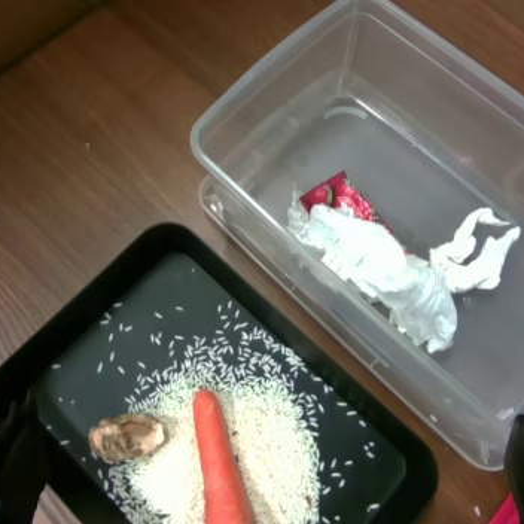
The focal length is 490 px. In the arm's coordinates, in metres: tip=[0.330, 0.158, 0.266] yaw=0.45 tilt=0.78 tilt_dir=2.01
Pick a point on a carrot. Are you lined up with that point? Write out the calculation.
Carrot: pixel (218, 484)
Going straight down, the gripper lands at: (266, 431)
Error right in the picture ≈ -0.032 m
Error up in the picture ≈ -0.034 m
Picture right, in the arm's axes = (cos(yaw), sin(yaw)) = (cos(0.45), sin(0.45)) = (0.900, 0.435)
Picture up, in the arm's axes = (-sin(yaw), cos(yaw)) = (-0.435, 0.900)
Move = error right × picture right + error up × picture up = -0.032 × (0.900, 0.435) + (-0.034) × (-0.435, 0.900) = (-0.014, -0.045) m
New position = tip + move = (0.330, 0.158) + (-0.014, -0.045) = (0.316, 0.113) m
Length of the move = √((-0.014)² + (-0.045)²) = 0.047 m
Lined up (within 0.02 m)? 0.047 ≥ 0.02, so no
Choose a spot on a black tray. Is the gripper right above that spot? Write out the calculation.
Black tray: pixel (167, 274)
Going straight down, the gripper lands at: (266, 431)
Error right in the picture ≈ -0.082 m
Error up in the picture ≈ 0.120 m
Picture right, in the arm's axes = (cos(yaw), sin(yaw)) = (cos(0.45), sin(0.45)) = (0.900, 0.435)
Picture up, in the arm's axes = (-sin(yaw), cos(yaw)) = (-0.435, 0.900)
Move = error right × picture right + error up × picture up = -0.082 × (0.900, 0.435) + 0.120 × (-0.435, 0.900) = (-0.126, 0.072) m
New position = tip + move = (0.330, 0.158) + (-0.126, 0.072) = (0.204, 0.230) m
Length of the move = √((-0.126)² + 0.072²) = 0.145 m
Lined up (within 0.02 m)? 0.145 ≥ 0.02, so no
